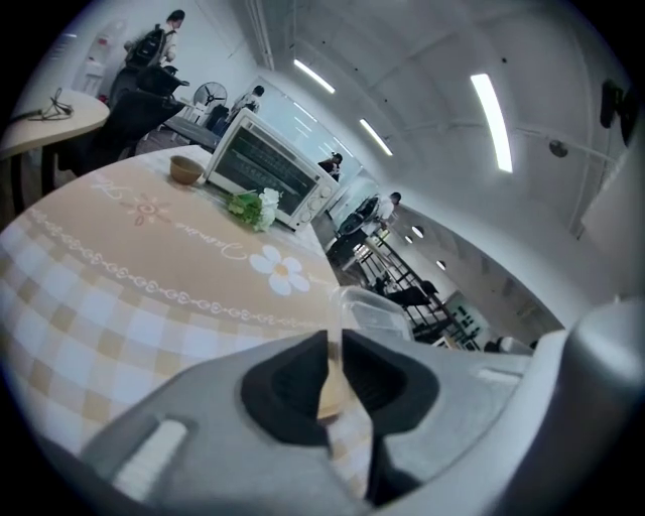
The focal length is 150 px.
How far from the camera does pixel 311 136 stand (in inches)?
150.63

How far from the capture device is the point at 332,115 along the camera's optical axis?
354.2 cm

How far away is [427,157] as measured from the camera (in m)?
3.583

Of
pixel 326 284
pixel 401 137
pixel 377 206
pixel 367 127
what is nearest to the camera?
pixel 326 284

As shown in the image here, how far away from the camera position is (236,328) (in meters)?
0.204

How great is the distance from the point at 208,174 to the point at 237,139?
0.147m

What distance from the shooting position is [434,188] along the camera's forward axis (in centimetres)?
337.3

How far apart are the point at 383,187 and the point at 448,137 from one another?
2.855 metres

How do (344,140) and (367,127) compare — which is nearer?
(367,127)

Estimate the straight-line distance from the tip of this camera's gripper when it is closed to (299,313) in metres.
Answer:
0.244

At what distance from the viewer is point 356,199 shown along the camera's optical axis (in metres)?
5.454

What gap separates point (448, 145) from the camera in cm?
253.4

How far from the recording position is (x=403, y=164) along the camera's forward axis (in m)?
4.611

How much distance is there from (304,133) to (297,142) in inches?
13.52

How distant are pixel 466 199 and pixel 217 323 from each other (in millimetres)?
4217

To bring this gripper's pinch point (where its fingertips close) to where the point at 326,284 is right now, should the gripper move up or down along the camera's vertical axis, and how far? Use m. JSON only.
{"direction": "down", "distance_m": 0.052}

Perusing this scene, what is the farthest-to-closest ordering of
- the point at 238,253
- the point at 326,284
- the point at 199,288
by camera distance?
the point at 326,284 → the point at 238,253 → the point at 199,288

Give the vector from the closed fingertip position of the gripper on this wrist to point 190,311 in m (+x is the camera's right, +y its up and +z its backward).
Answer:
(-0.204, -0.029, -0.056)

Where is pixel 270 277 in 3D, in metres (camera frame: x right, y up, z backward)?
(-0.138, -0.056, -0.347)

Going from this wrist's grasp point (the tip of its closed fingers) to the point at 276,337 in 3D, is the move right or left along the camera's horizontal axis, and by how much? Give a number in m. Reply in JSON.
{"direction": "left", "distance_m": 0.100}

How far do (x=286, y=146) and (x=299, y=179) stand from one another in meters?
0.123

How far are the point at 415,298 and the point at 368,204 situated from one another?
168.6cm

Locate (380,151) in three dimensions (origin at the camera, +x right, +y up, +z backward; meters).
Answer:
(1.716, 3.398, -4.330)

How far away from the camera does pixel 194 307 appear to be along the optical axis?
6.81 inches

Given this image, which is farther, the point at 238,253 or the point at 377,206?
the point at 377,206

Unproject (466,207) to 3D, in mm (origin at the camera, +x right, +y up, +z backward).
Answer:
(2952, 1014, -2525)

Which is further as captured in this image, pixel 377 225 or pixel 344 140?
pixel 344 140
